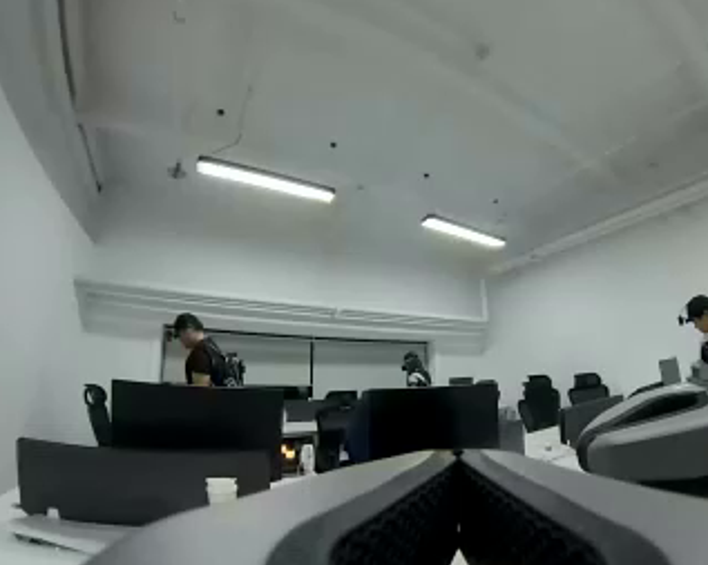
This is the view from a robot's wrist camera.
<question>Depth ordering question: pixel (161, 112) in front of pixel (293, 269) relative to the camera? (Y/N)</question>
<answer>Y</answer>
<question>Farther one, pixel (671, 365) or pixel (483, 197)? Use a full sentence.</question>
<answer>Comparing pixel (671, 365) with pixel (483, 197), the object at greater depth is pixel (483, 197).</answer>
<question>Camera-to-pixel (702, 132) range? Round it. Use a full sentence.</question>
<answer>In this image, the depth of pixel (702, 132) is roughly 208 cm.</answer>
